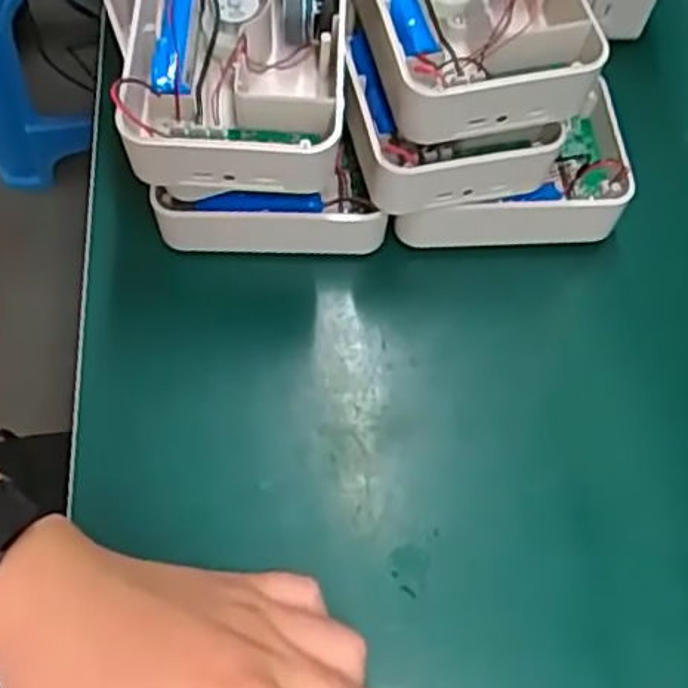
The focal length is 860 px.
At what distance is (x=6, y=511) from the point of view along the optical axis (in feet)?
1.106

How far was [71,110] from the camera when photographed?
1173 millimetres

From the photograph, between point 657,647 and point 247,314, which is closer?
point 657,647

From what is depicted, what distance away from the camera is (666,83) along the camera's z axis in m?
0.536

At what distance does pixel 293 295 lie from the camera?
0.502 m

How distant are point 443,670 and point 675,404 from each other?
188mm

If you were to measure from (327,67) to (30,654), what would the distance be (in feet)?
0.926

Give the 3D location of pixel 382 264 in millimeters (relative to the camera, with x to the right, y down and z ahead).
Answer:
(22, -47, 494)

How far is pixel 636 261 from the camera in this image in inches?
19.71

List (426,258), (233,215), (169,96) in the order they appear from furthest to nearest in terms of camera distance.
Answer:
1. (426,258)
2. (233,215)
3. (169,96)

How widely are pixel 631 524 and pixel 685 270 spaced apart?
0.156m

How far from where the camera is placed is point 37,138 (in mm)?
1229

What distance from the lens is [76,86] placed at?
1.128 meters

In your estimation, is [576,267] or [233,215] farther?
[576,267]

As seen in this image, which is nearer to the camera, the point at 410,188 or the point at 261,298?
the point at 410,188

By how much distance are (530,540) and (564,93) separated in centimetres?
21.6

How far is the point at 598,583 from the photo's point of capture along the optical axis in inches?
16.76

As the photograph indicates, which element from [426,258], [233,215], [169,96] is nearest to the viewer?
[169,96]

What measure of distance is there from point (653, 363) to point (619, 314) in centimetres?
3.2

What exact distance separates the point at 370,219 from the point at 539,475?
0.514 ft

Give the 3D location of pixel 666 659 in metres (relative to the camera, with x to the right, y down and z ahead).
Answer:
(0.147, 0.142, 0.412)

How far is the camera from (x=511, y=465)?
1.480ft

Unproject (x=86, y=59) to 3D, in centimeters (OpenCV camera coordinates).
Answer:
(-33.1, -36.6, 107.7)
